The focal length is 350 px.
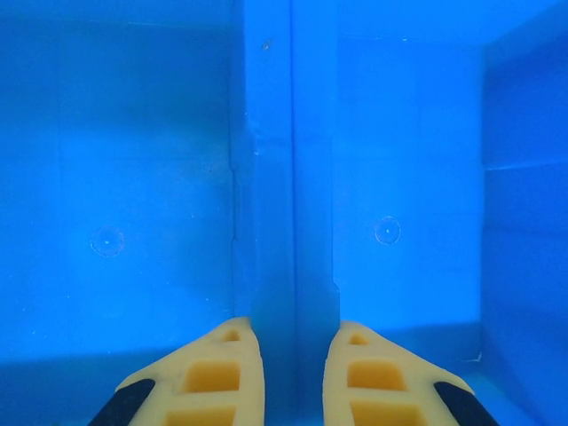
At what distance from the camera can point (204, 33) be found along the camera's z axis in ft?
0.582

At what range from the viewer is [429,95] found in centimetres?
20.2

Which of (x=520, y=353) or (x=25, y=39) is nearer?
(x=25, y=39)

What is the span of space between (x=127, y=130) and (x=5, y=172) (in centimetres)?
6.0

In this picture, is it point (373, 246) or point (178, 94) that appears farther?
point (373, 246)

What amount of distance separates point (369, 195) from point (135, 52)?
0.144 meters

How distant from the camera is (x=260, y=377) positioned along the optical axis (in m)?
0.069

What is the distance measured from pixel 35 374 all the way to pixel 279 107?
7.42 inches

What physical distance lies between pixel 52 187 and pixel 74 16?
0.272 feet

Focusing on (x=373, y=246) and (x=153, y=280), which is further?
(x=373, y=246)

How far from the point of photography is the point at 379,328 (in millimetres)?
206

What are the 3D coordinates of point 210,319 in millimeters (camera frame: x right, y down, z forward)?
(-42, 57, 187)

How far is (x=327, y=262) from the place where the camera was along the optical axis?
0.277 ft

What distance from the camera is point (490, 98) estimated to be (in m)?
0.202

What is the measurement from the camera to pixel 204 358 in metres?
0.070

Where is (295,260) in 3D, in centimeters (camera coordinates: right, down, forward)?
(0.2, 1.1, 8.4)

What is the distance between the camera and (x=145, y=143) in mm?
176

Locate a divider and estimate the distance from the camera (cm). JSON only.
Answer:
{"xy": [284, 177], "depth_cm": 8.2}
